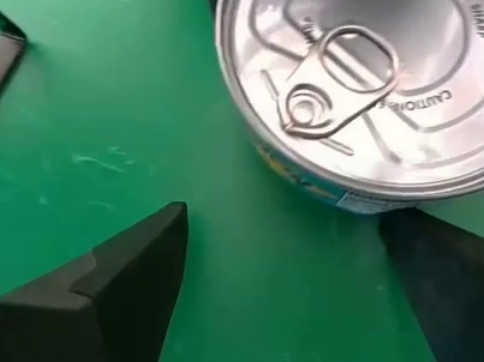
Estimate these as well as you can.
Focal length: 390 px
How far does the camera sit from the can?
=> ~8.2 cm
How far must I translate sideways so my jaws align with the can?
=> Right by 2.3 cm
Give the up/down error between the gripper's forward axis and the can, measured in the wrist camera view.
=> Up by 4.8 cm
